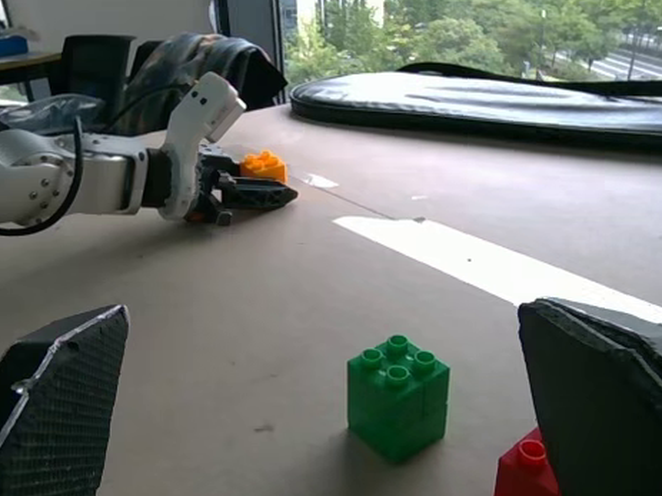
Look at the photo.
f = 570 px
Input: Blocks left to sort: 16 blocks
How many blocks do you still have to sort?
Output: I still have 16 blocks to sort.
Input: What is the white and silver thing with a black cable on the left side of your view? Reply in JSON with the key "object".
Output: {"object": "robot arm"}
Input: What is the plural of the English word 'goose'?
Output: Geese
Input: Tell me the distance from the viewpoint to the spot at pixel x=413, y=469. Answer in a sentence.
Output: It's 24.5 cm away.
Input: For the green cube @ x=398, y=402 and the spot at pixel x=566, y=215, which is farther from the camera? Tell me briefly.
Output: The spot at pixel x=566, y=215, by depth.
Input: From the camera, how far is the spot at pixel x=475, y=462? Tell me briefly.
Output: Around 24.8 cm.
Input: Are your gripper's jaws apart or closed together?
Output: Apart
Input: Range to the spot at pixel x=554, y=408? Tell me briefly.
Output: Approximately 9.0 cm.
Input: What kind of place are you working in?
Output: I'm at a table in an indoor room, beside large windows that look out on trees.
